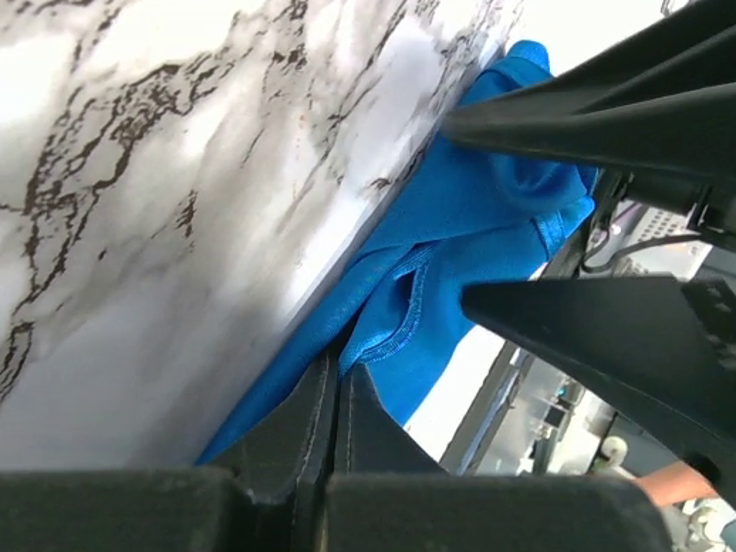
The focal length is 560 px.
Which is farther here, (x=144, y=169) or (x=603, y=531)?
(x=144, y=169)

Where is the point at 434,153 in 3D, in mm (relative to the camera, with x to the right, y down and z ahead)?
(19, -34, 158)

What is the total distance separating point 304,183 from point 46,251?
0.055 meters

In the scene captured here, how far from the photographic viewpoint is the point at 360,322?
0.139 metres

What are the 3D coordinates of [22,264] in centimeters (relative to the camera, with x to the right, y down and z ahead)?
(-4.5, -0.1, 7.2)

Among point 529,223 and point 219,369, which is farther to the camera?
point 529,223

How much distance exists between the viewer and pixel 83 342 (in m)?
0.084

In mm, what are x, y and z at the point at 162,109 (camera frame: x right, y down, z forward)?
(-30, -24, 82)

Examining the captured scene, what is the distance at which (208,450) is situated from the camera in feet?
0.400

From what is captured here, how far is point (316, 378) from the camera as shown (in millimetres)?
121

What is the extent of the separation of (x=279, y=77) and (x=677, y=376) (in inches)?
4.33

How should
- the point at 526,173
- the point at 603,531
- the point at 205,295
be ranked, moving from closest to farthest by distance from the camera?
the point at 603,531 < the point at 205,295 < the point at 526,173

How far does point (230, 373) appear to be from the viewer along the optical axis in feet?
0.394

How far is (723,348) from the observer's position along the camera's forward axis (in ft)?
0.435

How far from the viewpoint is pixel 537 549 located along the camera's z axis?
0.101 ft

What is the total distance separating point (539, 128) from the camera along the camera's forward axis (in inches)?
4.86

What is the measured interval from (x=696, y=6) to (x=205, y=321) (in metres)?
0.131

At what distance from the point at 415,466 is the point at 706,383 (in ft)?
0.281

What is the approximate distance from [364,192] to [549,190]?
6.8 centimetres

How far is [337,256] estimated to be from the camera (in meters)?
0.141

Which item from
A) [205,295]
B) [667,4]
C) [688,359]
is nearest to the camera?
[205,295]

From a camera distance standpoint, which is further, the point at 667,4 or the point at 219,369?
the point at 667,4
